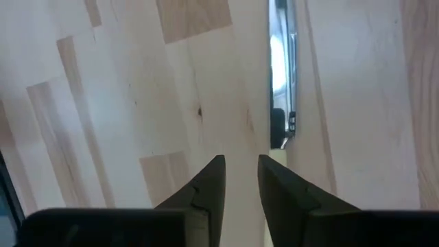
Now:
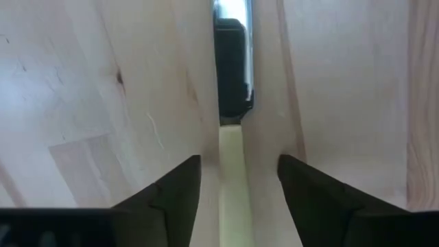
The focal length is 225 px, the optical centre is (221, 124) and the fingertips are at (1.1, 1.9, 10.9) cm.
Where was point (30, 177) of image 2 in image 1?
[123, 179]
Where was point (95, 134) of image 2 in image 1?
[175, 150]
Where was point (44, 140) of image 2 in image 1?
[137, 153]
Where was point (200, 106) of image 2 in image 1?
[256, 135]
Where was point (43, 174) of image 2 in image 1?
[132, 177]
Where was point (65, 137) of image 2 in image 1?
[153, 152]
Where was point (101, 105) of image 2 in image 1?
[184, 130]
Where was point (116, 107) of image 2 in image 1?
[194, 132]
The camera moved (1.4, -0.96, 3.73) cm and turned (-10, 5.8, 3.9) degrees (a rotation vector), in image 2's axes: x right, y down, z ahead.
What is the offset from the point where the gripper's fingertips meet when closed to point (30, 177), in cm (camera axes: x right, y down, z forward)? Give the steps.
In image 1: (123, 179)
Lens distortion: small
Without the rotation = (123, 179) rotated by (10, -5.8, -3.9) degrees = (101, 148)
Shift in x = 101 − 30 = 71 px
Pixels from centre = 101 − 221 = -120 px
Depth = (focal length × move right − pixels from centre × move ahead) / shift = (225 × 1.4 − (-120) × 3.73) / 71 = (315 − (-447.6)) / 71 = 762.6 / 71 = 10.7 cm
Right of the camera = (x − centre x) × depth / focal length = (30 − 221) × 10.7 / 225 = -9.1 cm
Down from the camera = (y − centre y) × depth / focal length = (177 − 124) × 10.7 / 225 = 2.5 cm
Offset = (right, down, depth) − fingertips = (-9.1, 2.5, 10.7) − (1.1, 1.9, 10.9) = (-10.2, 0.6, -0.2) cm
If I closed now, would that point be between the fingertips? no
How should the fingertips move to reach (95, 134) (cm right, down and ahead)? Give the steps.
In image 1: (175, 150)
Lens distortion: small
Without the rotation = (175, 150) rotated by (10, -5.8, -3.9) degrees = (152, 115)
Shift in x = 152 − 95 = 57 px
Pixels from centre = 152 − 221 = -69 px
Depth = (focal length × move right − pixels from centre × move ahead) / shift = (225 × 1.4 − (-69) × 3.73) / 57 = (315 − (-257.37)) / 57 = 572.37 / 57 = 10.0 cm
Right of the camera = (x − centre x) × depth / focal length = (95 − 221) × 10.0 / 225 = -5.6 cm
Down from the camera = (y − centre y) × depth / focal length = (134 − 124) × 10.0 / 225 = 0.4 cm
Offset = (right, down, depth) − fingertips = (-5.6, 0.4, 10.0) − (1.1, 1.9, 10.9) = (-6.7, -1.5, -0.9) cm
If I closed now, would that point be between the fingertips? no
